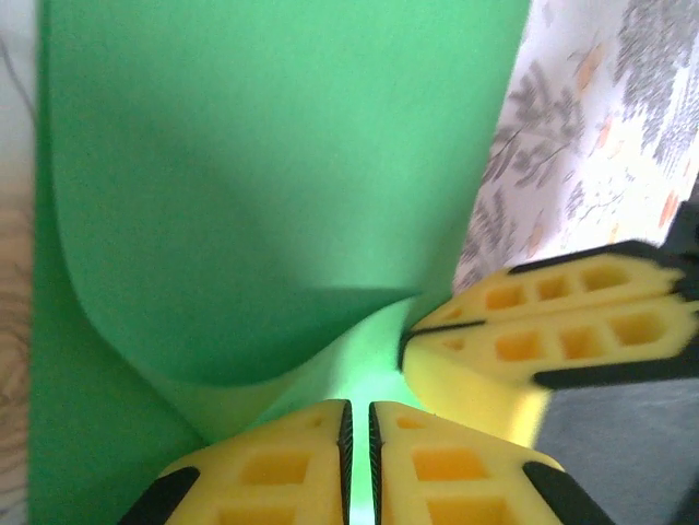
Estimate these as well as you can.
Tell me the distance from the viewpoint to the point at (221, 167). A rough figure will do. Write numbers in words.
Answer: Sixty-three millimetres
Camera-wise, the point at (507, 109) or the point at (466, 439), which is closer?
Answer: The point at (466, 439)
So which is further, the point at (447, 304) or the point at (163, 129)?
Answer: The point at (447, 304)
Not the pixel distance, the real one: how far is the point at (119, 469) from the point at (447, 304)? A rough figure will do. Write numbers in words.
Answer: Eighty-five millimetres
